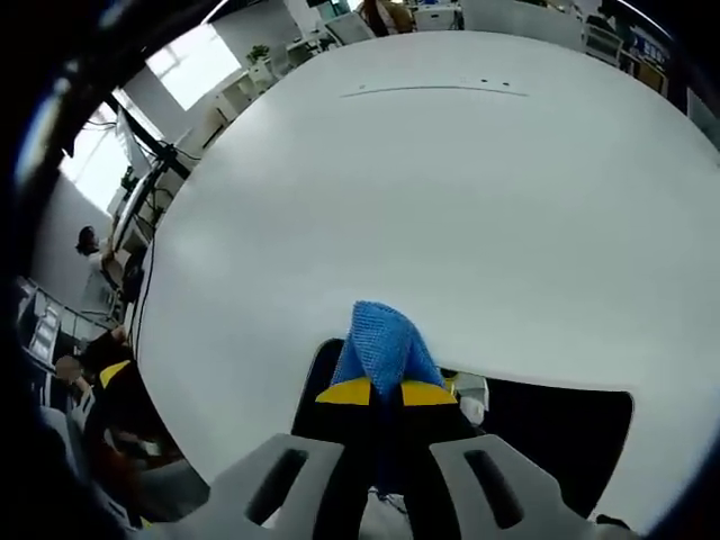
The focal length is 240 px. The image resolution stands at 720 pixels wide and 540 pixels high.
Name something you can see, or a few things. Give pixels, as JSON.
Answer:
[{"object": "black mirror", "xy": [564, 433]}]

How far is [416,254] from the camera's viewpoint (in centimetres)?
16.9

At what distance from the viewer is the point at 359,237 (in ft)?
0.626

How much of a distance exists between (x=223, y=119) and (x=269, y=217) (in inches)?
203.64

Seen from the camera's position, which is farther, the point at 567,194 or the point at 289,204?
the point at 289,204

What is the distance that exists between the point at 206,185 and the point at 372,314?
478mm

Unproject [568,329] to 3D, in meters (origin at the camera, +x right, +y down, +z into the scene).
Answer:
(0.129, 0.036, 0.113)

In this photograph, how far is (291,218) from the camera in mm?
228

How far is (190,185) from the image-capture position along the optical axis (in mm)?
434

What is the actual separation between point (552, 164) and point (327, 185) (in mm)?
234

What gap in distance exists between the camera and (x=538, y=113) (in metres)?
0.196

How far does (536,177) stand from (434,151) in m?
0.103

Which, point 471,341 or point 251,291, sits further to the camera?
point 251,291

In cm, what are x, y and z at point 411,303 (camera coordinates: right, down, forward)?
(2.6, 1.9, 15.6)

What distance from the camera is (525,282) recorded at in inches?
5.33

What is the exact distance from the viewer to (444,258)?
6.36 inches

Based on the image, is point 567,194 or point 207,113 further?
point 207,113

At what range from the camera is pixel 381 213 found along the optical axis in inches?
7.67
